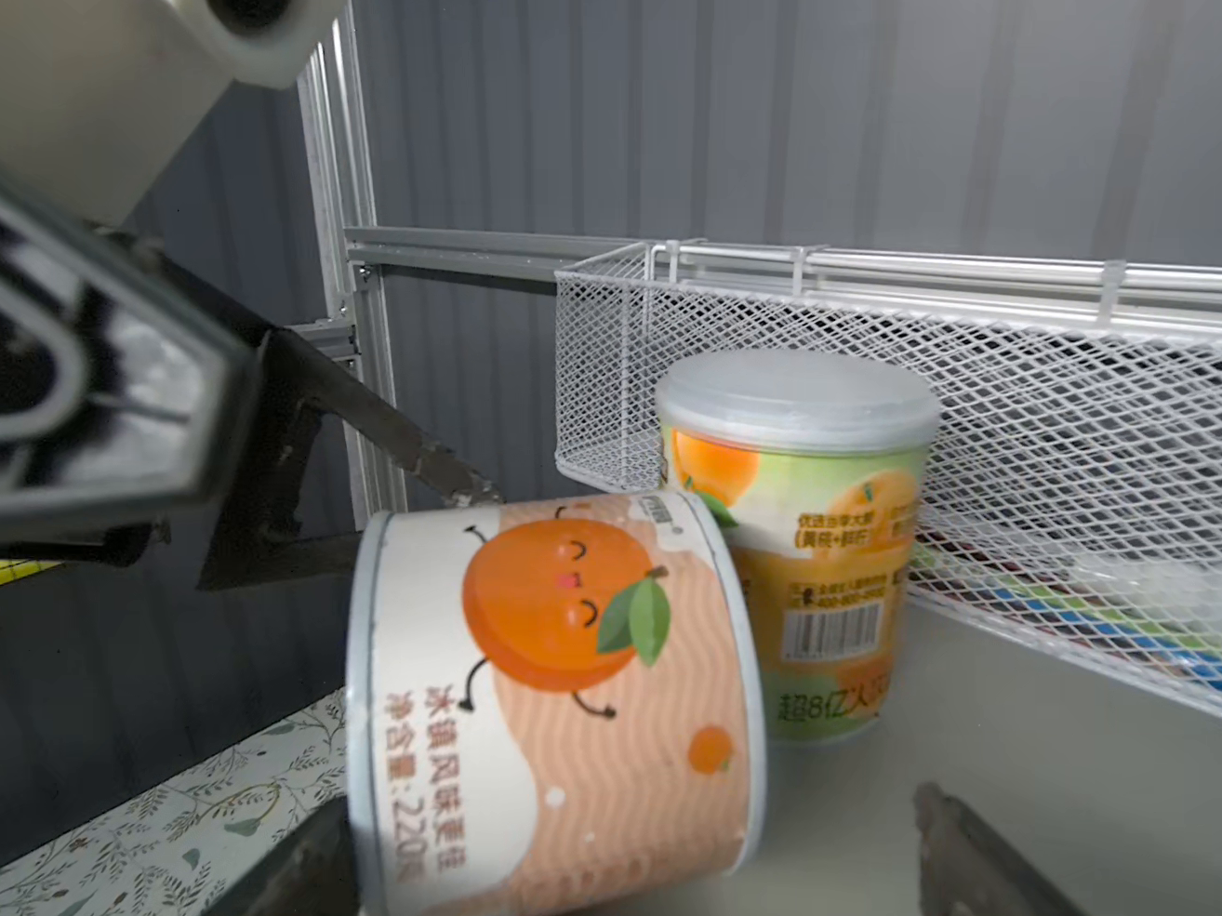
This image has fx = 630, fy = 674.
How wide is the can at (558, 704) from the gripper's point of view? -> 6.2 centimeters.
Please compare the can at (558, 704) and the counter at (1139, 850) and say which is nearer to the camera. -> The can.
How far is it from the can at (558, 704) over to the counter at (1139, 850)? -> 14.4 centimeters.
